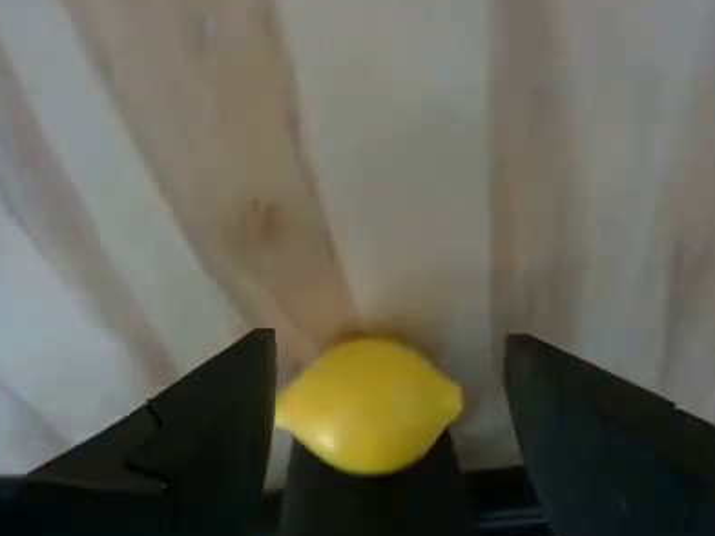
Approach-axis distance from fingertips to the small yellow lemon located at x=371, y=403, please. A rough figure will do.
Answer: That'd be 6 centimetres.
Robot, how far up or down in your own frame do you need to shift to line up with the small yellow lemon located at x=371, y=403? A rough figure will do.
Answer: That's 5 centimetres down, gripper frame.
